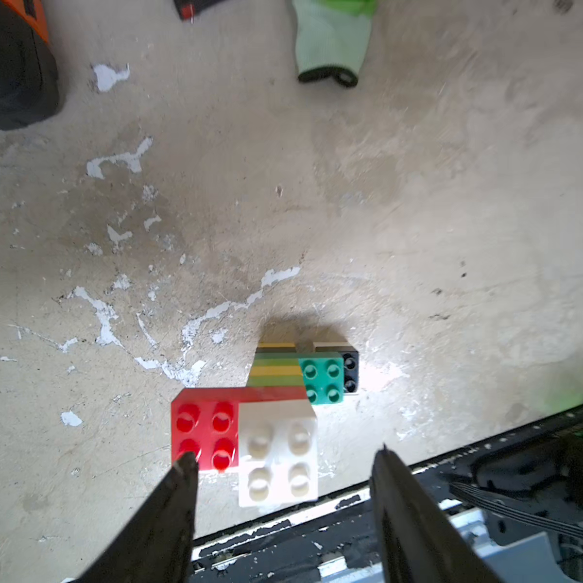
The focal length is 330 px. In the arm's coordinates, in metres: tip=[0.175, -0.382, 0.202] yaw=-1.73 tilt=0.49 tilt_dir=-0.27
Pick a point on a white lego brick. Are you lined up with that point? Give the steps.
White lego brick: at (277, 426)
Where the gripper would land: (286, 422)
Offset right in the image ≈ -0.004 m
Offset up in the image ≈ -0.001 m
Image right, in the arm's axes = (cos(yaw), sin(yaw)) = (cos(-1.73), sin(-1.73)) = (-0.159, -0.987)
Image up, in the arm's axes = (-sin(yaw), cos(yaw)) = (0.987, -0.159)
Move = offset right · image right + offset up · image up = -0.004 · (-0.159, -0.987) + (-0.001) · (0.987, -0.159) = (0.000, 0.004) m
New position = tip + move = (0.175, -0.382) + (0.000, 0.004) = (0.175, -0.378) m
Length of the move = √(0.000² + 0.004²) = 0.004 m
Lined up (within 0.02 m)? 0.004 < 0.02, so yes
